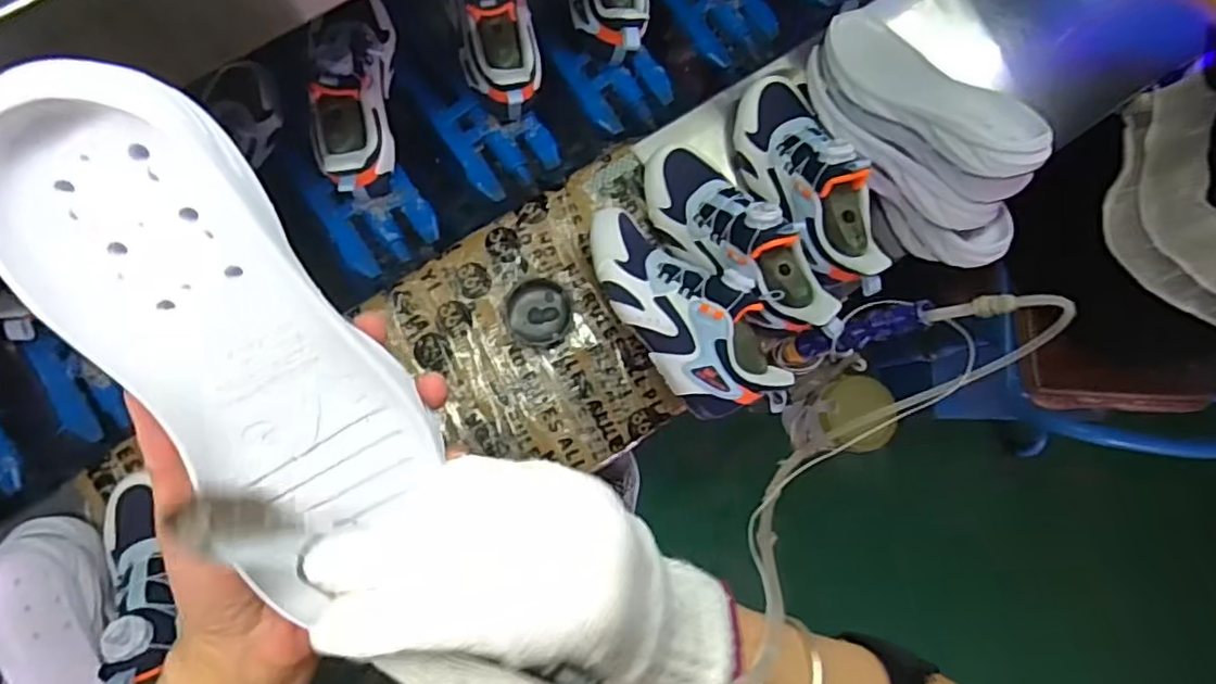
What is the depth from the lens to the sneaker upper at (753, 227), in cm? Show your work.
Edge pixels: (651, 159), (830, 322)
Physical size across the view ≈ 21.2 cm
Size in the image = √((830 − 651)² + (322 − 159)²) = 242 px
Focal length ≈ 680 px
Depth = focal length × physical size / size in the image = 680 × 21.2 / 242 = 59.6 cm
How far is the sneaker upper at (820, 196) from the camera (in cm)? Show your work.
Edge pixels: (744, 93), (887, 270)
Physical size across the view ≈ 20.4 cm
Size in the image = √((887 − 744)² + (270 − 93)²) = 228 px
Depth = focal length × physical size / size in the image = 680 × 20.4 / 228 = 60.8 cm
